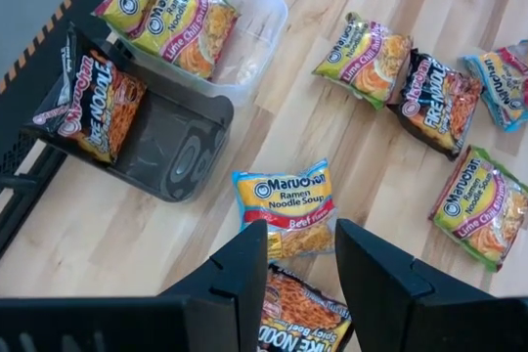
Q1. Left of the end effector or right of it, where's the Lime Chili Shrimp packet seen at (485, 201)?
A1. right

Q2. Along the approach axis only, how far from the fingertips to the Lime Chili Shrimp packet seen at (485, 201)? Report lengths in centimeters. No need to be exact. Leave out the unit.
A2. 28

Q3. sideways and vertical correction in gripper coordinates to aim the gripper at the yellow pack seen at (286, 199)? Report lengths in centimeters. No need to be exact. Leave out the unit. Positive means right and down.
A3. (1, 10)

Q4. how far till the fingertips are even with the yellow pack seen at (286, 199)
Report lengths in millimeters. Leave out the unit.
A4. 259

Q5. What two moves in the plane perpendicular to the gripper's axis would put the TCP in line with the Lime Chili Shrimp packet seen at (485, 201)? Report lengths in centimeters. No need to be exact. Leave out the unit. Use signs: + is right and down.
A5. (27, 11)

